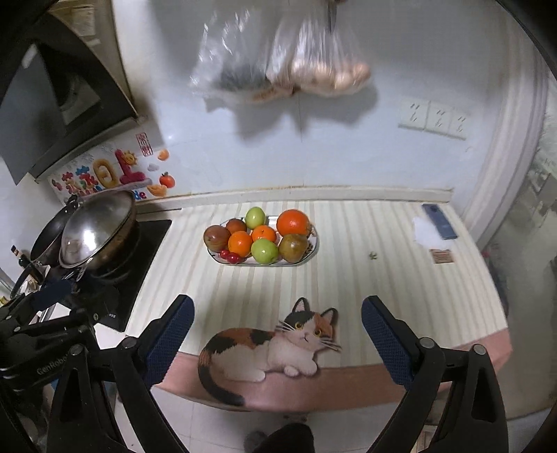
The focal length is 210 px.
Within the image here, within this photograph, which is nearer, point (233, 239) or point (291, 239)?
point (291, 239)

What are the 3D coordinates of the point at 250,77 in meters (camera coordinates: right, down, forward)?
(-0.050, -0.299, 0.321)

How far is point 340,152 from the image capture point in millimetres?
543

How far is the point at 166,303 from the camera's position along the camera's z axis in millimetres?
459

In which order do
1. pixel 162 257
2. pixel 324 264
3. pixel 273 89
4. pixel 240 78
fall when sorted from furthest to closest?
pixel 162 257, pixel 324 264, pixel 273 89, pixel 240 78

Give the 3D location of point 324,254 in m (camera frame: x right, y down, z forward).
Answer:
(0.116, 0.044, 0.515)

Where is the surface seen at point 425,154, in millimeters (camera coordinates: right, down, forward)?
(448, -247, 499)

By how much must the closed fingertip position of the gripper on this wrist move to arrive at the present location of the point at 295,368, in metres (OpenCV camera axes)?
(0.034, 0.206, 0.213)

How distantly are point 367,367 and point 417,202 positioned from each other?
1.810 feet

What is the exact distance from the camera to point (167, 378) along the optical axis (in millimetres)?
331

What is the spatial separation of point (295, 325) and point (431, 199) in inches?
24.27

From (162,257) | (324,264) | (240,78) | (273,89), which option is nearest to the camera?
(240,78)

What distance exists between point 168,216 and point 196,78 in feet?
1.677

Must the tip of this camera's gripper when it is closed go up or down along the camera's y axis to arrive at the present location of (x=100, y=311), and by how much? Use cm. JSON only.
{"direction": "down", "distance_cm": 1.9}

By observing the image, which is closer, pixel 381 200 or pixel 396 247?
pixel 396 247

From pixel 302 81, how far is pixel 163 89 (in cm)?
36.5

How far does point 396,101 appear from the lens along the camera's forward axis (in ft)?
1.319

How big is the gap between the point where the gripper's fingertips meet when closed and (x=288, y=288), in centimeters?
34.4

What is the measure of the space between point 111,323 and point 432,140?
40.84 inches

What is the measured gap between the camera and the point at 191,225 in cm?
63.9

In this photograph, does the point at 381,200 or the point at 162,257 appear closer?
the point at 162,257

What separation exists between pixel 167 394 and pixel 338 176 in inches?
54.32

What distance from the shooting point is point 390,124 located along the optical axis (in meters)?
0.457

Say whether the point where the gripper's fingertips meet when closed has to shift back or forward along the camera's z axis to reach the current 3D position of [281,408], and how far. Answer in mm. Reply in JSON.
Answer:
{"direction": "forward", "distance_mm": 162}

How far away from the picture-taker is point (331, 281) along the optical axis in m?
0.461

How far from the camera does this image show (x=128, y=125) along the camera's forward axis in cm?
39.8

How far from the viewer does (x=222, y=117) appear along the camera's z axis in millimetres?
484
